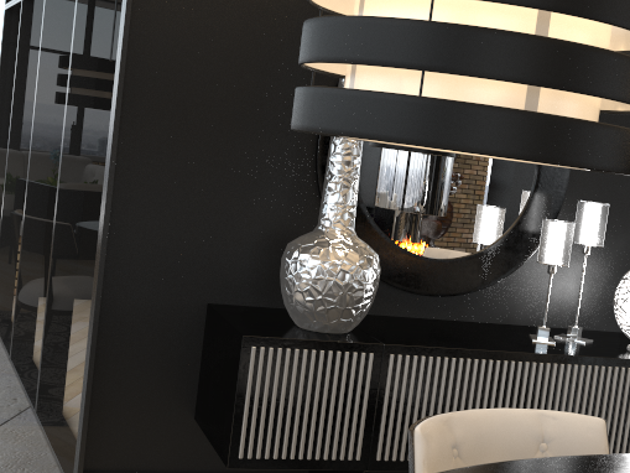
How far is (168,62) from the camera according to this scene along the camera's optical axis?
393 cm

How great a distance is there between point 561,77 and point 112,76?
8.81ft

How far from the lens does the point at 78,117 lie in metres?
3.86

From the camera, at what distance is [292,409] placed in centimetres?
358

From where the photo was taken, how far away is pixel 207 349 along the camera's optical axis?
13.1ft

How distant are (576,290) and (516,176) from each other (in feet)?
1.87

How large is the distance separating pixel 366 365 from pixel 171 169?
3.32ft

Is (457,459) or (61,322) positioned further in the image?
(61,322)

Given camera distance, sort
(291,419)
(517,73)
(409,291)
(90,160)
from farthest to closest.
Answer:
(409,291)
(90,160)
(291,419)
(517,73)

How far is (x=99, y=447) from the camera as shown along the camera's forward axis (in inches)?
158

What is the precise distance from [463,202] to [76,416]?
1.65m

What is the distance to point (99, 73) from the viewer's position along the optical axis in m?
3.86

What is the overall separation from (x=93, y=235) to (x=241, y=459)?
3.19 feet

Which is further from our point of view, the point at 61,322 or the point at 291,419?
the point at 61,322

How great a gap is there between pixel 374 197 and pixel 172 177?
760 millimetres

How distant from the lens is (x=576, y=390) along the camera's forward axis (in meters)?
3.87

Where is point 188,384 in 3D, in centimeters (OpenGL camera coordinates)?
(-46, -55, -408)

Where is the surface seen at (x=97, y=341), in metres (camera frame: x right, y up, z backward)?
(-0.77, -0.37, -3.97)

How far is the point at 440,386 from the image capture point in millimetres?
3715

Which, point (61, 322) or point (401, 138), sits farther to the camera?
point (61, 322)

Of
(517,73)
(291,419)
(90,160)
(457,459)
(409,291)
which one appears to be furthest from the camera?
(409,291)

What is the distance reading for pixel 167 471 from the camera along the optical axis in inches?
161

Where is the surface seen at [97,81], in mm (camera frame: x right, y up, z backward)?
(-739, 530, -3863)
